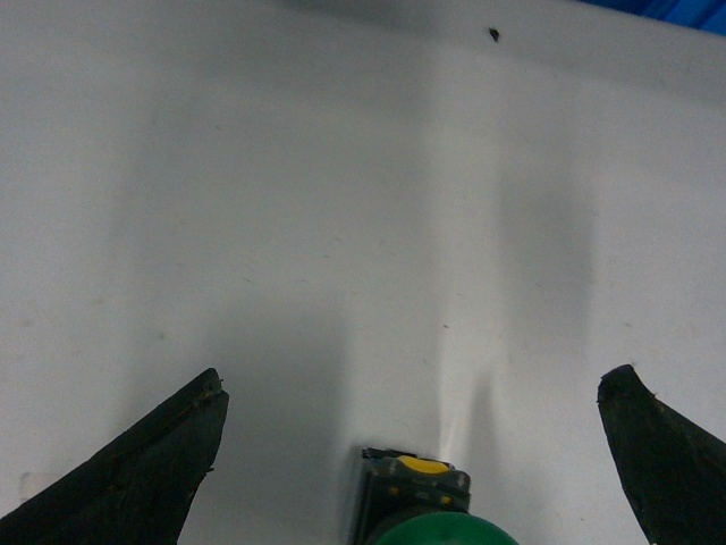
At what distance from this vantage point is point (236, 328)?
14.5 cm

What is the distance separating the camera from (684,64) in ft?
0.591

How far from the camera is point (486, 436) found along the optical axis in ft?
0.486

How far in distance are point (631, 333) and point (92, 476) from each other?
16.2cm

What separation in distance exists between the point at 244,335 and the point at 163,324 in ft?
0.082

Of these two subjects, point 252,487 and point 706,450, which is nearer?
point 706,450

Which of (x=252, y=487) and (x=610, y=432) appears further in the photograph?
(x=252, y=487)

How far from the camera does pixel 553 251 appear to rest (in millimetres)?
162

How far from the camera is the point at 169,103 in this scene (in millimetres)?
154

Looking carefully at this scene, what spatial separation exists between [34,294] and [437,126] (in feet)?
0.466

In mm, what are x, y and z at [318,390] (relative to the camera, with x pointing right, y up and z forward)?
(-17, -34, 145)

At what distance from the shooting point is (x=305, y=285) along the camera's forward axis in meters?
0.150

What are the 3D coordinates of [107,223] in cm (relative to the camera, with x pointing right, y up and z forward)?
(-8.5, 1.9, 14.6)

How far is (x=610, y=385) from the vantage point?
99 mm

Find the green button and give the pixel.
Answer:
(447,530)

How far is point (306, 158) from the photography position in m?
0.157

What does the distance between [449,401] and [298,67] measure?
0.126 m

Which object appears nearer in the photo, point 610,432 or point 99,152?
point 610,432
